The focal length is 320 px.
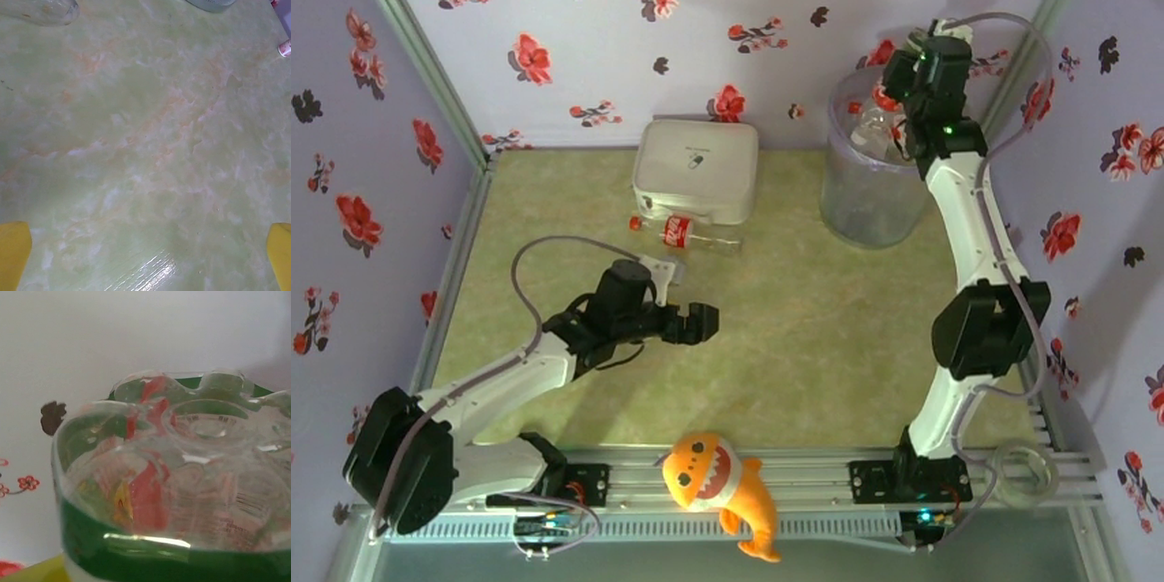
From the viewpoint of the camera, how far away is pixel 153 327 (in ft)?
0.891

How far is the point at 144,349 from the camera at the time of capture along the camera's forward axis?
0.929 feet

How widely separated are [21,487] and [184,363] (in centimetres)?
22.0

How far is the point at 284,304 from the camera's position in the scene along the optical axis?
26.1 cm

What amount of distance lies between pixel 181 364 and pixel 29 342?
12.8cm

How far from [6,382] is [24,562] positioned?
25.7 centimetres

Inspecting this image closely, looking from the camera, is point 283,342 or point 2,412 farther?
point 2,412

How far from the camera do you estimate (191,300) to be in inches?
10.19

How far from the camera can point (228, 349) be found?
28.5cm

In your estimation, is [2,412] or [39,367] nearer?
[39,367]

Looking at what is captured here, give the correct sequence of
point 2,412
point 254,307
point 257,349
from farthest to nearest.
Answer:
point 2,412 > point 257,349 > point 254,307

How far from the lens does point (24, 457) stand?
34.8 centimetres

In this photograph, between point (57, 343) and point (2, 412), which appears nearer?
point (57, 343)

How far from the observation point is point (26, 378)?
0.297m

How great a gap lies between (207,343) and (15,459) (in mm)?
222

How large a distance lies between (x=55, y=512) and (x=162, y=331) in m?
0.245

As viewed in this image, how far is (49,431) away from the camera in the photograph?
0.331m

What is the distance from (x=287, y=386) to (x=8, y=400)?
0.873 ft

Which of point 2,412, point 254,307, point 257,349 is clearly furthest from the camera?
point 2,412

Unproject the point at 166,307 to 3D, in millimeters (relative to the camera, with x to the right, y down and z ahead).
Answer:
(17, -106, 262)

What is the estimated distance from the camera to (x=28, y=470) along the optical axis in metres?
0.358

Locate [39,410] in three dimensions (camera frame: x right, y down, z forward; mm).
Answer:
(-97, -25, 317)

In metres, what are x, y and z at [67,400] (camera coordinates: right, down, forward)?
(-0.071, -0.034, 0.311)
